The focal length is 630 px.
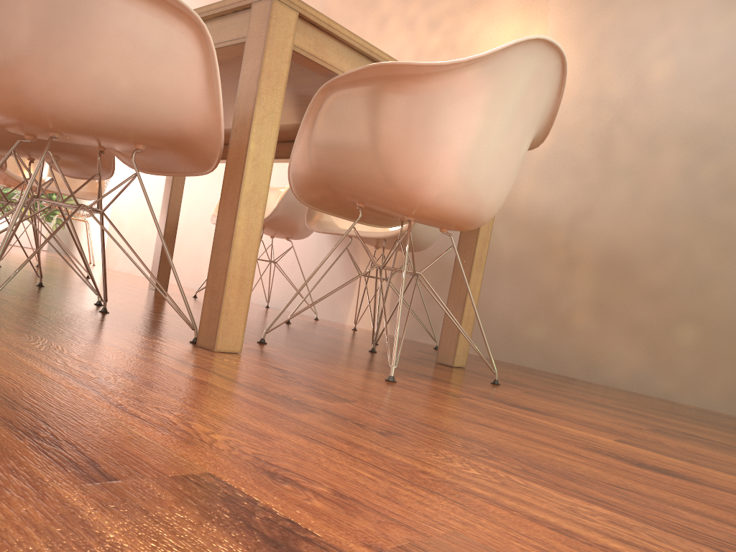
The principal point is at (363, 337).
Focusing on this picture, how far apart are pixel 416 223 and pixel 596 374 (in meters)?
0.95

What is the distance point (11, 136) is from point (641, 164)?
2.23 m

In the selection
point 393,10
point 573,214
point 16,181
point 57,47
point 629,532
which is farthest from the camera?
point 393,10

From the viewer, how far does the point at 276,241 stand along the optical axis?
4011 mm

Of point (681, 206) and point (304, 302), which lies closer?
point (681, 206)

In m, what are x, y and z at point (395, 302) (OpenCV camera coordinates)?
(0.17, -0.18, 3.32)

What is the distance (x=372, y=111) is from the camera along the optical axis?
1.54 meters

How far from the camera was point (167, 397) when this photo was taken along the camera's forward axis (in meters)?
0.88

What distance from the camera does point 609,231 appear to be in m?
2.59

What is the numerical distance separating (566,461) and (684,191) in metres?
1.88

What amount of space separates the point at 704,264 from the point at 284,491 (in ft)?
7.37

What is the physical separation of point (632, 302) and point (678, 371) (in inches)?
12.7

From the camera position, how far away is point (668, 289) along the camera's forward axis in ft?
7.94

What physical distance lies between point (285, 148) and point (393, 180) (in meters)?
1.38

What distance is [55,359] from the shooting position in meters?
1.00

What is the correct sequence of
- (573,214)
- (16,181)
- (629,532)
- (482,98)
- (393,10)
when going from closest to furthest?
(629,532) < (482,98) < (573,214) < (16,181) < (393,10)

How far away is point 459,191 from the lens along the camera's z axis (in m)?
1.57

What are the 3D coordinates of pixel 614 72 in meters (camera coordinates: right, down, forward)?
(1.04, -1.09, 2.62)

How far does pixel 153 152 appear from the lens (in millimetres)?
1565

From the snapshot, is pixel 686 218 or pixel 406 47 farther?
pixel 406 47

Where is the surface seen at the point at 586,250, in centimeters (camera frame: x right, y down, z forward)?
(93, -36, 265)

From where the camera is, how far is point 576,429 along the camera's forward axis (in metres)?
1.27

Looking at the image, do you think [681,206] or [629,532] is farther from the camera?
[681,206]
